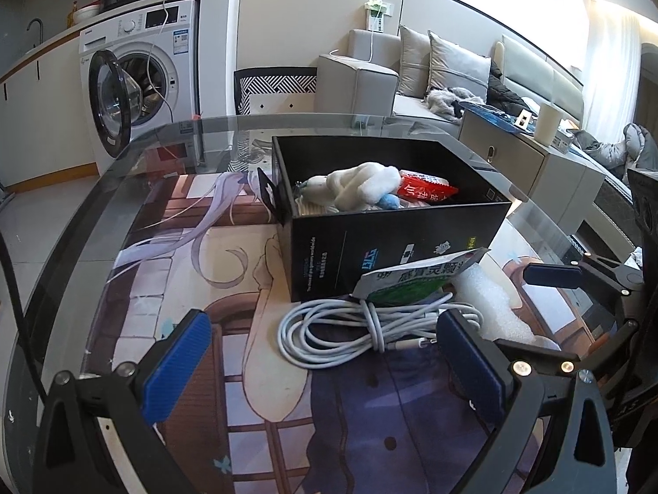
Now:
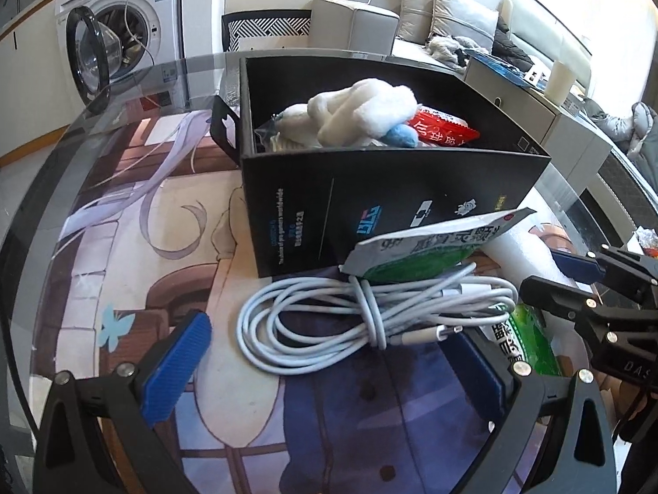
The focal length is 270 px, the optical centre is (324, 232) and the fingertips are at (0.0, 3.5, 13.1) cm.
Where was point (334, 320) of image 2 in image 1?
[348, 330]
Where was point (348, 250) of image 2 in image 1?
[355, 280]
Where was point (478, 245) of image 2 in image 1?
[449, 276]
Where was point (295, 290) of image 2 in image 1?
[320, 308]
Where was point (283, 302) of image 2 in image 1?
[312, 317]
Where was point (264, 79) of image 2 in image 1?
[290, 155]
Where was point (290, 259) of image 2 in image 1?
[314, 288]
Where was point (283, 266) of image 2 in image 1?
[309, 293]
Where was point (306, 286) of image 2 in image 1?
[328, 306]
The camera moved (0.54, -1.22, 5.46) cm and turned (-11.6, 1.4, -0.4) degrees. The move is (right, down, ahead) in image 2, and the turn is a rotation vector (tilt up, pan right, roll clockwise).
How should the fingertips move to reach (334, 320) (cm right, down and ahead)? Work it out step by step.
In image 1: (348, 330)
Lens distortion: small
With the camera's turn undone = (348, 330) rotated by (11.6, -1.4, 0.4) degrees = (340, 272)
Shift in y = 272 - 320 = -48 px
Pixels from centre = 272 - 232 = 40 px
Depth = (focal length * move down - pixels from centre * move ahead) / shift = (270 * (-1.22) - 40 * 5.46) / (-48) = (-329.4 - 218.4) / (-48) = -547.8 / (-48) = 11.4 cm
Right of the camera = (x - centre x) * depth / focal length = (334 - 324) * 11.4 / 270 = 0.4 cm
Down from the camera = (y - centre y) * depth / focal length = (320 - 232) * 11.4 / 270 = 3.7 cm
From the fingertips = (right, down, depth) - fingertips = (0.4, 3.7, 11.4) - (0.0, 3.5, 13.1) = (0.4, 0.2, -1.7) cm
Is that point where the fingertips would close? yes
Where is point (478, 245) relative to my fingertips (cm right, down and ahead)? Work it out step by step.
In image 1: (449, 276)
Lens distortion: too large to triangulate
Estimated depth ~ 11.1 cm
Right of the camera ~ 7.2 cm
Down from the camera ~ 0.6 cm
From the fingertips = (right, down, depth) - fingertips = (7.2, 0.6, 11.1) - (0.0, 3.5, 13.1) = (7.2, -2.9, -2.0) cm
Is that point where the fingertips would close? no
